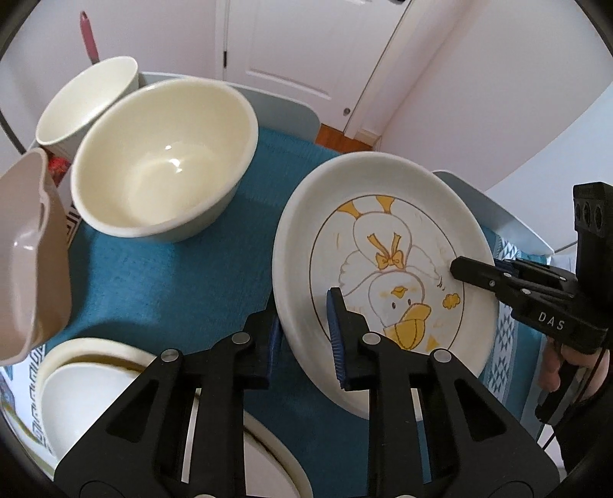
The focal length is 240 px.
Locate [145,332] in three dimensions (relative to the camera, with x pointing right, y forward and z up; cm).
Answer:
(-10.2, 11.7, -5.7)

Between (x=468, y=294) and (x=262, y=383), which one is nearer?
(x=262, y=383)

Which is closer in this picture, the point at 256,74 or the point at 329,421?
the point at 329,421

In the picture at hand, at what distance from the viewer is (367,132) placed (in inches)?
45.65

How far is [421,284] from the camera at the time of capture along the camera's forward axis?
0.156 meters

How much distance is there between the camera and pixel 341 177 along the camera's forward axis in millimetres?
146

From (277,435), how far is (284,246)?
0.403 feet

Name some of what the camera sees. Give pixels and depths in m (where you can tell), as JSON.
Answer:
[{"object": "large cream bowl", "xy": [161, 161], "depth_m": 0.154}, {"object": "beige dish", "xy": [27, 261]}, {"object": "smaller bowl", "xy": [84, 104]}, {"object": "yellow duck drawing", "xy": [383, 245], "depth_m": 0.158}]

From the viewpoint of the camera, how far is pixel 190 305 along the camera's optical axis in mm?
132

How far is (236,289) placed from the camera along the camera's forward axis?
0.467ft

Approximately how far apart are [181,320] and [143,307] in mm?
28

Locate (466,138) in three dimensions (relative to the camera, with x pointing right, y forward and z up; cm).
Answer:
(35.6, 39.2, 22.8)

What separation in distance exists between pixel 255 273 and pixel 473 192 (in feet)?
0.729

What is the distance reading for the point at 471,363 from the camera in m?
0.119

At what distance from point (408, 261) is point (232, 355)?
0.136 meters

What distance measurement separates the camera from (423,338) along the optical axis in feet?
0.463

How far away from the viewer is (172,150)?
0.512 ft

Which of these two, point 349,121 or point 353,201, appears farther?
point 349,121
